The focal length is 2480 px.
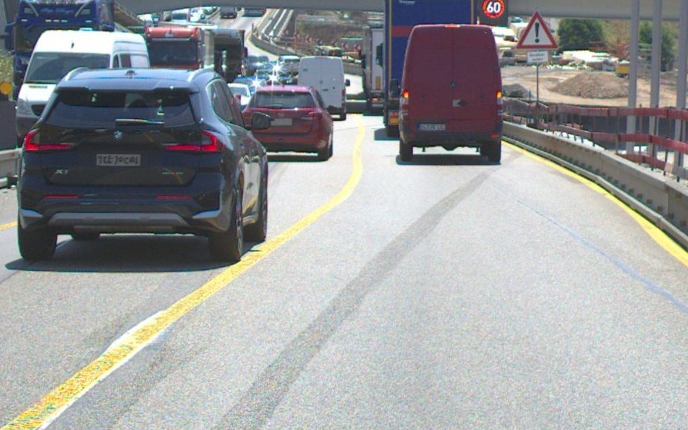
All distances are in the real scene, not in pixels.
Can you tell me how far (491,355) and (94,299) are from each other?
4.08 metres

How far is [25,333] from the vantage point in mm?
14730

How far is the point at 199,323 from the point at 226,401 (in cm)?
368

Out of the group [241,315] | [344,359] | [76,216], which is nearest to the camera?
[344,359]

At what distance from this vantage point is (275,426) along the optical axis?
1084 centimetres

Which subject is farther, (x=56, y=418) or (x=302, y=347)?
(x=302, y=347)

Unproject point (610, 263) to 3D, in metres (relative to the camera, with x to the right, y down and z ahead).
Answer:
(2.24, 0.41, 20.82)

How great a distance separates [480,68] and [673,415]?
35.4m

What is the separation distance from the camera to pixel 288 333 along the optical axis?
14.9 m

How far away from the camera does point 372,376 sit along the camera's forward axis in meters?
13.0

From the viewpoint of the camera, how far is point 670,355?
1396 centimetres

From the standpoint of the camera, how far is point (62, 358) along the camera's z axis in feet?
43.9

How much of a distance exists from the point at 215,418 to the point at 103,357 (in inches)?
96.4

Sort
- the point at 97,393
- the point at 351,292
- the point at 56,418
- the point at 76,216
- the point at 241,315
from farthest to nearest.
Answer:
the point at 76,216 → the point at 351,292 → the point at 241,315 → the point at 97,393 → the point at 56,418

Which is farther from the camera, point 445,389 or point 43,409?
point 445,389

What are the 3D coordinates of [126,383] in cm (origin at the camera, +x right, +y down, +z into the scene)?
(-108, 83, 1239)

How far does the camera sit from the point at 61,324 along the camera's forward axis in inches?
598

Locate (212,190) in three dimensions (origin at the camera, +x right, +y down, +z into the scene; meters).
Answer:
(-1.04, -0.19, 19.57)

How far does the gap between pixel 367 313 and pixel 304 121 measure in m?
30.9

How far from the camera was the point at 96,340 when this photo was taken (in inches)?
563

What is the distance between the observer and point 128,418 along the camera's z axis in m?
11.1

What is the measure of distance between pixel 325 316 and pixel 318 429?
202 inches

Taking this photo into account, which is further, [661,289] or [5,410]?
[661,289]
